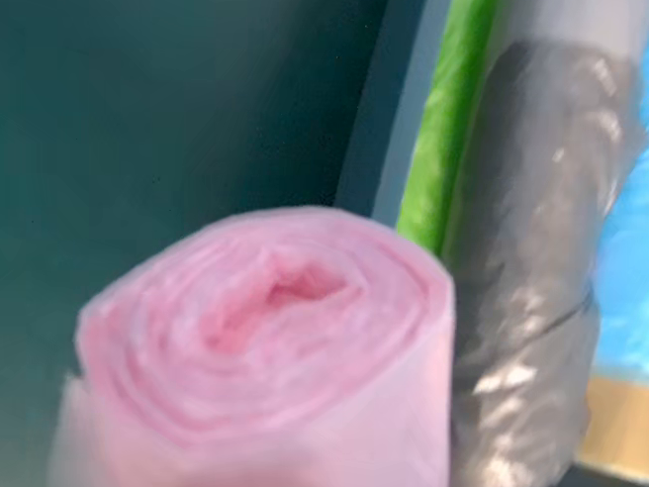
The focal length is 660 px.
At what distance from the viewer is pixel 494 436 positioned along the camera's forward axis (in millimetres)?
185

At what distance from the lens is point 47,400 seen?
0.212 meters

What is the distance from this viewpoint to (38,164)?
20.7cm

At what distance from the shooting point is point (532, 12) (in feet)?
0.639

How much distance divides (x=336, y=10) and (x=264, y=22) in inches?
1.15

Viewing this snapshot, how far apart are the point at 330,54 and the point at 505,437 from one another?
0.137 metres

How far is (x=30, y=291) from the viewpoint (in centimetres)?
20.8

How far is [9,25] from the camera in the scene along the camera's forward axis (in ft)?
0.660

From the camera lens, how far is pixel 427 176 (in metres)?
0.216

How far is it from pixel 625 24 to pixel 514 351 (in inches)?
3.79

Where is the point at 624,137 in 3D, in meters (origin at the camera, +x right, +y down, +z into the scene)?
(0.087, -0.029, 0.197)

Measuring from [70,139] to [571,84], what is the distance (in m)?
0.154

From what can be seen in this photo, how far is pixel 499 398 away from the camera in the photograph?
7.28 inches

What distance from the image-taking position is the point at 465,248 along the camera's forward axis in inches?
7.47

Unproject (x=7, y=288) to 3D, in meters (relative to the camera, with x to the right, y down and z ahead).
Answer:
(-0.100, 0.013, 0.206)

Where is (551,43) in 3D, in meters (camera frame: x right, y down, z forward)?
(0.065, -0.054, 0.191)
